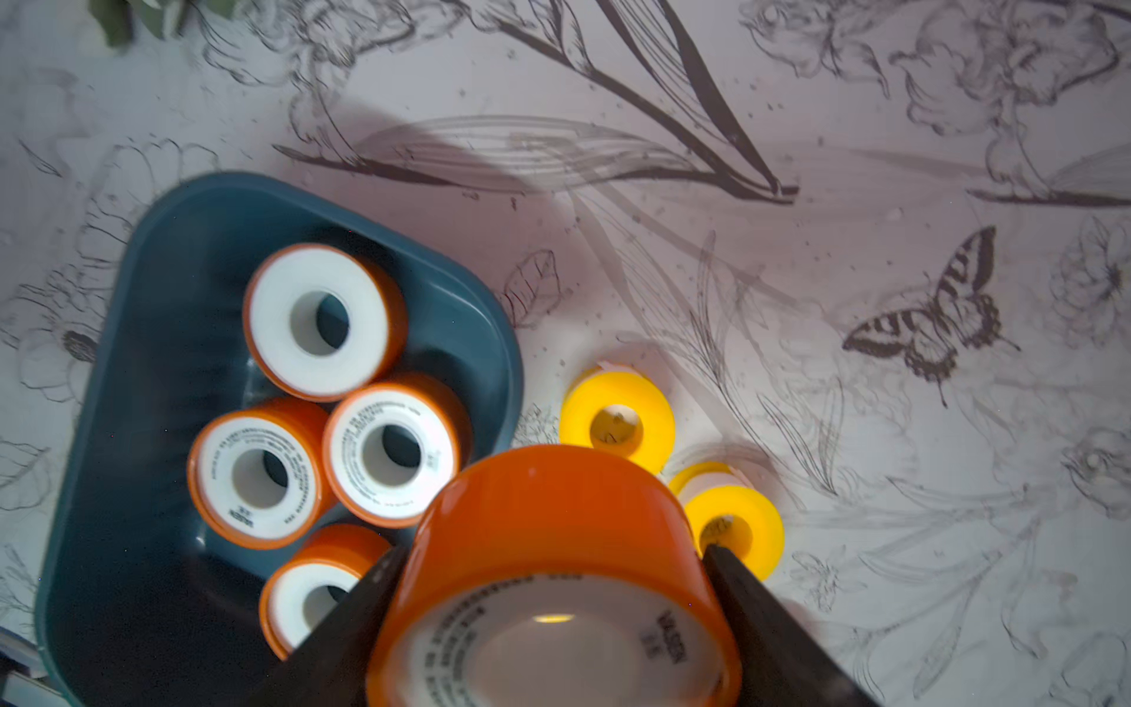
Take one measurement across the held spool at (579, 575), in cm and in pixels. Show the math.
True size ≈ 5.0 cm
Opposite edges: (401, 575), (707, 575)
Apparent size = 707 - 401 = 306 px
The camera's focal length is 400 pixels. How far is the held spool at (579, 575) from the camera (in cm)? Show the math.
Distance = focal length * true size / apparent size = 400 * 5.0 / 306 = 6.5 cm
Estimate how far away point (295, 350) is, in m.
0.19
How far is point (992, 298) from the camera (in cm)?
20.9
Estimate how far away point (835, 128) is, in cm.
20.2
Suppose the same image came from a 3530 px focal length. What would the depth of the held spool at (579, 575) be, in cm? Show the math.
Distance = focal length * true size / apparent size = 3530 * 5.0 / 306 = 57.7 cm
